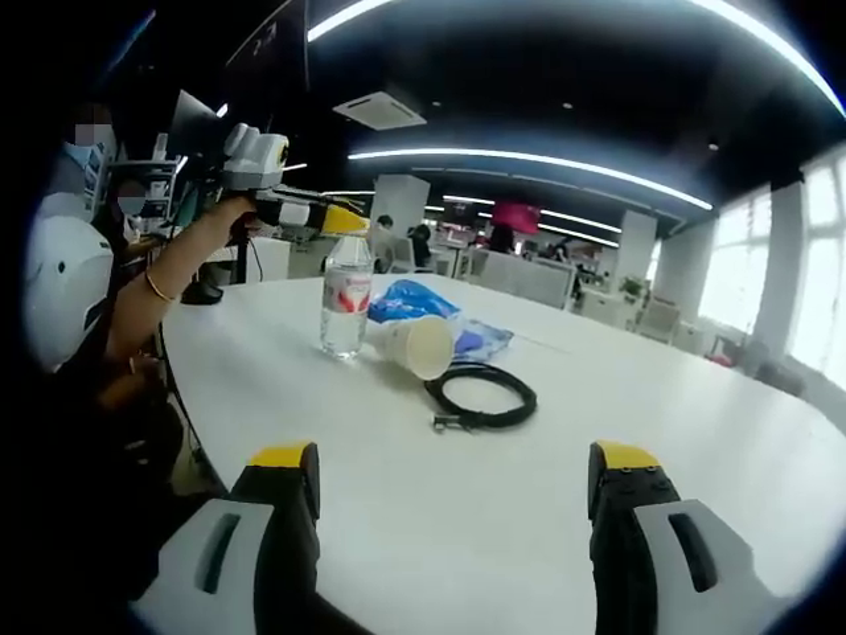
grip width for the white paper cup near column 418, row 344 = 3.4 in.
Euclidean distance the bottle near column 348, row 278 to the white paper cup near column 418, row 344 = 4.7 in.
